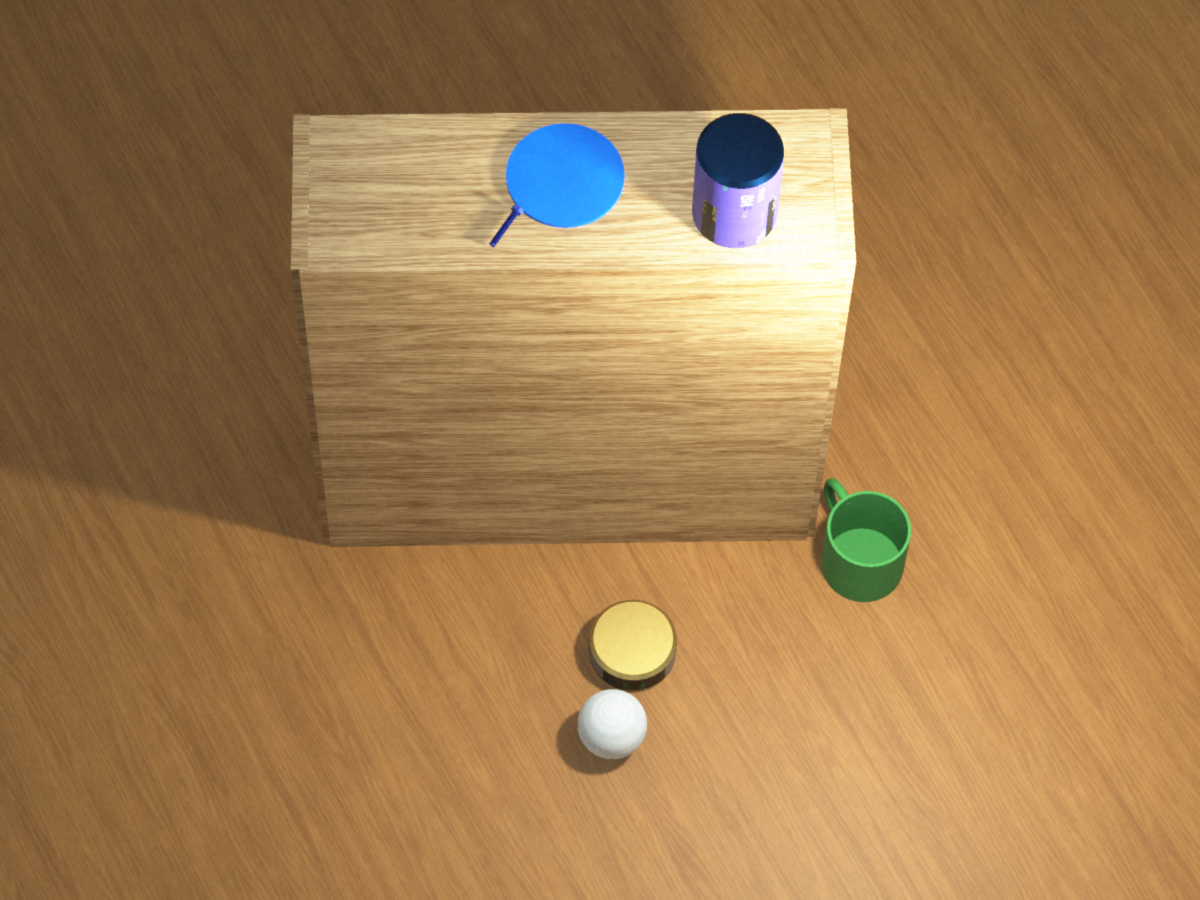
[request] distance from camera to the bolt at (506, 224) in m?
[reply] 3.28
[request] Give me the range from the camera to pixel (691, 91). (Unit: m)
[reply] 4.00
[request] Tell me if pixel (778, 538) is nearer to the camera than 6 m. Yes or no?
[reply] yes
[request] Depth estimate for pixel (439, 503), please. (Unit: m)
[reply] 3.67
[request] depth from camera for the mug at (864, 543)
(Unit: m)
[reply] 3.76
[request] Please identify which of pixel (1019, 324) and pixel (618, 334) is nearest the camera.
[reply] pixel (618, 334)
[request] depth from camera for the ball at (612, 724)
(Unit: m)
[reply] 3.61
